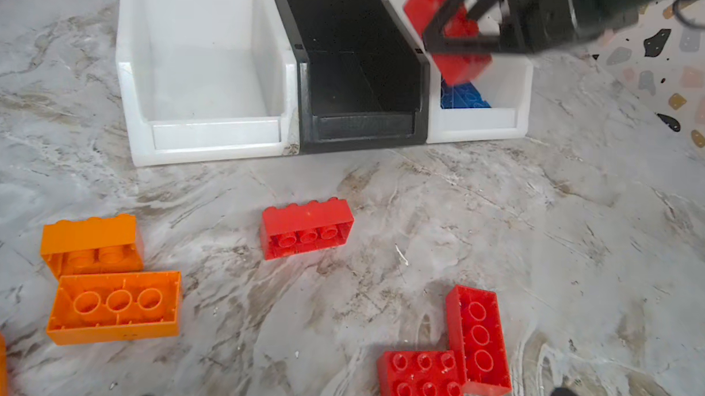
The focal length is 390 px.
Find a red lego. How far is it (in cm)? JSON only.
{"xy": [476, 336], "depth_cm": 27.0}
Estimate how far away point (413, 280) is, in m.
0.30
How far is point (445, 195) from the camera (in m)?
0.36
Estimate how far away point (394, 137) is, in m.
0.34
